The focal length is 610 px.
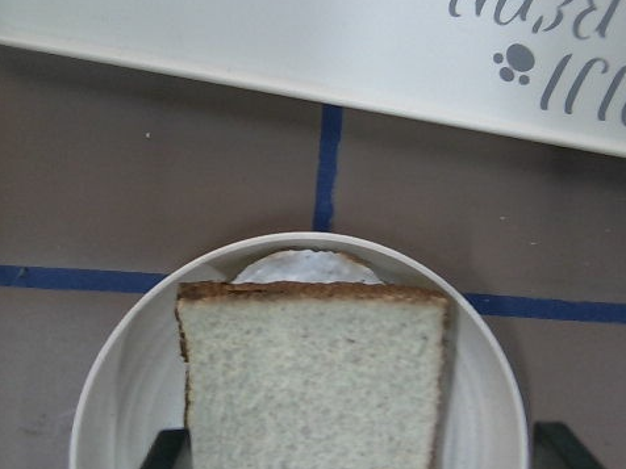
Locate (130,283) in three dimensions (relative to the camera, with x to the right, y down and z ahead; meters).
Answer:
(-0.087, 0.023, 0.292)

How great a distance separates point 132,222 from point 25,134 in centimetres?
6.6

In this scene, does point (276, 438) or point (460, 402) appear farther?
point (460, 402)

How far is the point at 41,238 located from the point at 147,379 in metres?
0.08

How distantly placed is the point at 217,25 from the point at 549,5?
6.42 inches

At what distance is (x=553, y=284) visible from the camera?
299mm

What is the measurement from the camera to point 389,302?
24.2 centimetres

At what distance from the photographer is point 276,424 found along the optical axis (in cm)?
25.2

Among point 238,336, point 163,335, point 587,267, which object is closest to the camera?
point 238,336

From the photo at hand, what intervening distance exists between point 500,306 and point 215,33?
0.630ft

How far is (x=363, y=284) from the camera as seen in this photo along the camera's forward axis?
0.816 feet

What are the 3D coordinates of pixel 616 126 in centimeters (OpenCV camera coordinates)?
(15.0, -5.3, 29.7)

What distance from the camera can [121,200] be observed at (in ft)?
0.96

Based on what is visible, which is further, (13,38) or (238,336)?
(13,38)

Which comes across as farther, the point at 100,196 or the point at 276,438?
the point at 100,196

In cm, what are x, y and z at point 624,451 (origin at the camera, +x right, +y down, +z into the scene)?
(15.4, 10.7, 30.1)

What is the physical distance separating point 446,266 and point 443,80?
0.297 feet

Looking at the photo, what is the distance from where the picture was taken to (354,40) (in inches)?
11.54

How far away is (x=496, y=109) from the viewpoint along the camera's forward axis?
29.5 cm

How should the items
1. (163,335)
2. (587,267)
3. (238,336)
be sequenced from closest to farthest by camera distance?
(238,336)
(163,335)
(587,267)

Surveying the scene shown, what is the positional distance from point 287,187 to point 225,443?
11.9cm

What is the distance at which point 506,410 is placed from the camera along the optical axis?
0.902ft

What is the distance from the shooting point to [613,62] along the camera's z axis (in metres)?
0.30
